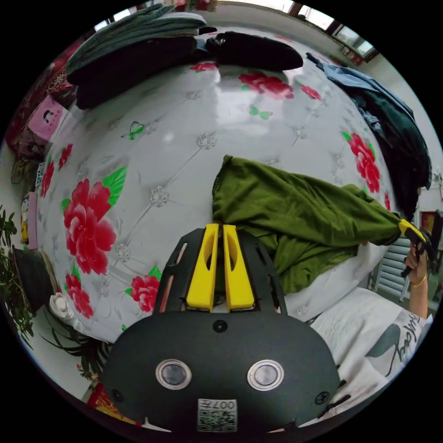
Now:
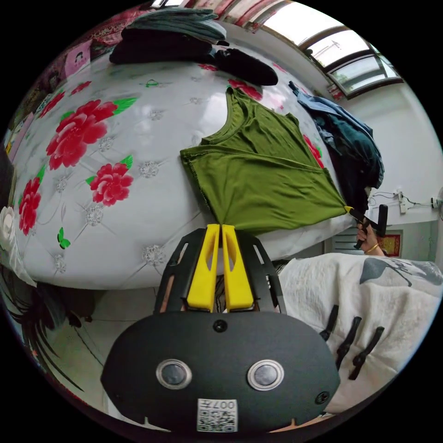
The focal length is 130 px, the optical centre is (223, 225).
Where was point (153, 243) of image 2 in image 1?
hidden
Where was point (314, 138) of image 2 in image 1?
[361, 129]
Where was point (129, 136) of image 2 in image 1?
[142, 239]
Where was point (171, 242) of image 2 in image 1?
hidden
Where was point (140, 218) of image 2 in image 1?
hidden
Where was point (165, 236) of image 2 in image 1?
hidden
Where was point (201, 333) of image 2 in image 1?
on the gripper
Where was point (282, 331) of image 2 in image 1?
on the gripper
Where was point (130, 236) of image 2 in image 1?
hidden
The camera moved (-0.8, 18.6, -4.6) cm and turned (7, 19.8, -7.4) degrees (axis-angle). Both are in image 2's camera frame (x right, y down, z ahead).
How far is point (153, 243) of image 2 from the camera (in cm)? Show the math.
In image 1: hidden, so can't triangulate
Depth by eye: about 17.7 cm
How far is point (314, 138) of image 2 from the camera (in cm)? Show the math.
In image 1: (361, 129)
Lens distortion: too large to triangulate
Depth by eye: about 46.2 cm
